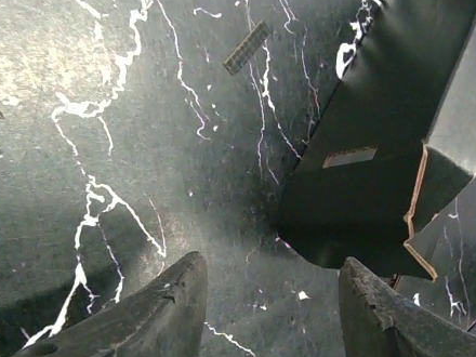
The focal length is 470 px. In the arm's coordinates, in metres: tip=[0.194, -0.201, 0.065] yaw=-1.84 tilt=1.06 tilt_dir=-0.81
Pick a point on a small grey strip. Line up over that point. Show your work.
Small grey strip: pixel (253, 41)
Spot straight below the gripper: (183, 248)
Gap right in the image ≈ 0.034 m
Gap up in the image ≈ 0.089 m
Image right, in the arm's axes = (cos(yaw), sin(yaw)) = (cos(-1.84), sin(-1.84)) = (-0.266, -0.964)
Image up, in the arm's axes = (-sin(yaw), cos(yaw)) = (0.964, -0.266)
Move = gap right · image right + gap up · image up = 0.034 · (-0.266, -0.964) + 0.089 · (0.964, -0.266) = (0.077, -0.056) m
New position = tip + move = (0.194, -0.201) + (0.077, -0.056) = (0.271, -0.257) m
Length of the move = √(0.077² + (-0.056)²) = 0.095 m
Lined up before the move (within 0.02 m)? 0.095 ≥ 0.02, so no
